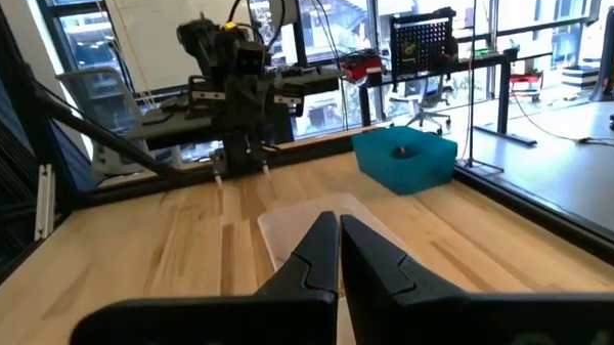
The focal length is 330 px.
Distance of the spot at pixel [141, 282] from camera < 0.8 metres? Yes
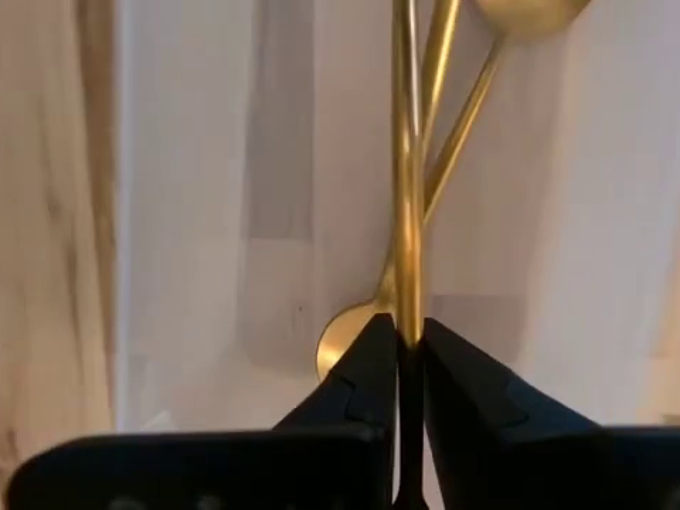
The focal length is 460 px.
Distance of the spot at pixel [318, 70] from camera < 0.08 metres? No
